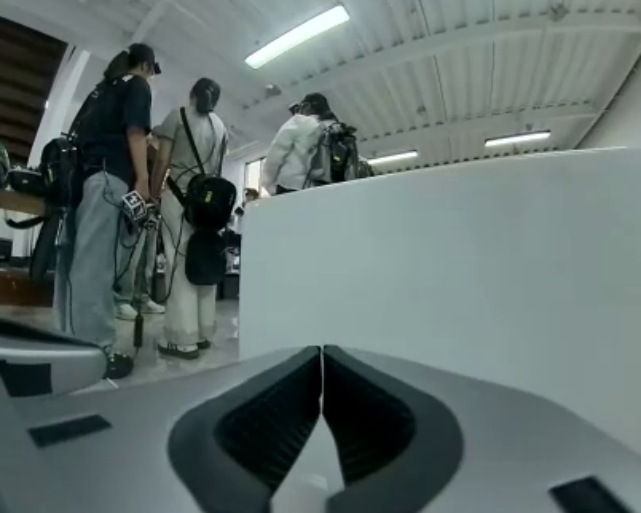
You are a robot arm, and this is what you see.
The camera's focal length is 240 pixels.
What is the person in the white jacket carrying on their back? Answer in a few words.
A dark backpack
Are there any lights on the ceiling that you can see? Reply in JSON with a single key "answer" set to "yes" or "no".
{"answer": "yes"}
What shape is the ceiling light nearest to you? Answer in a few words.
Long and rectangular
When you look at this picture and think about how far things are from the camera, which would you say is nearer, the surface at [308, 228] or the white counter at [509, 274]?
the white counter at [509, 274]
